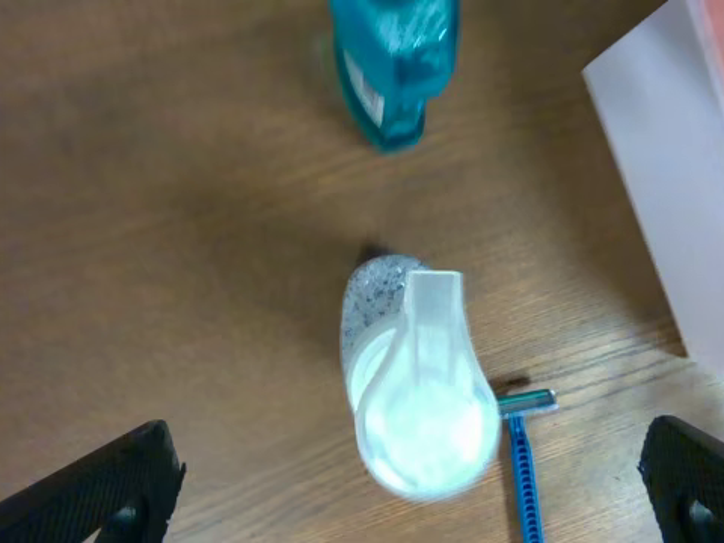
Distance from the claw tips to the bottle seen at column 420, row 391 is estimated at 0.9 in.
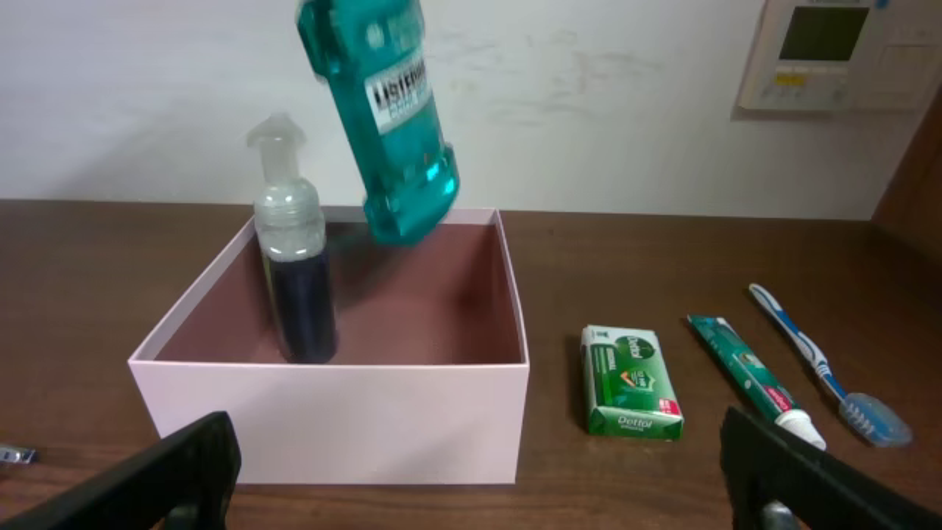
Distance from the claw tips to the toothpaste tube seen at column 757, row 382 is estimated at 12.4 in.
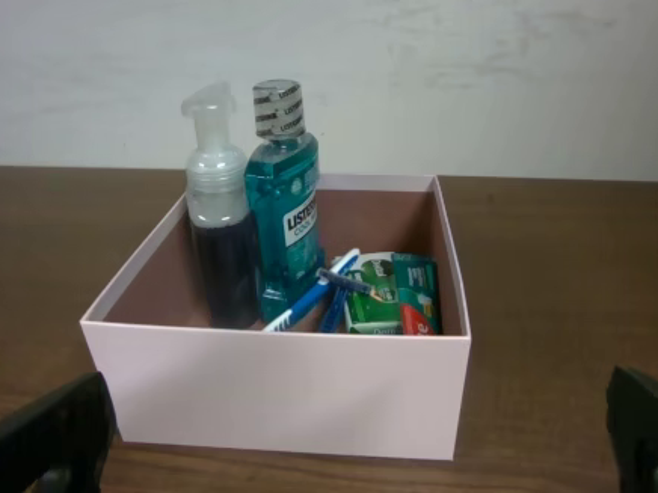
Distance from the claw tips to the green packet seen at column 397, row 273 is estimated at 10.6 in.
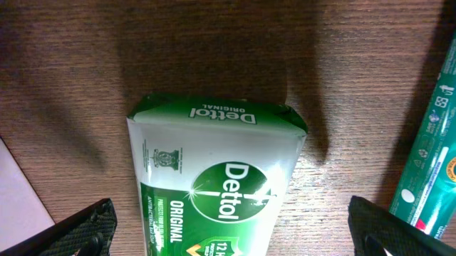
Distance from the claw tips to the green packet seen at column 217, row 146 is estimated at 1.5 in.
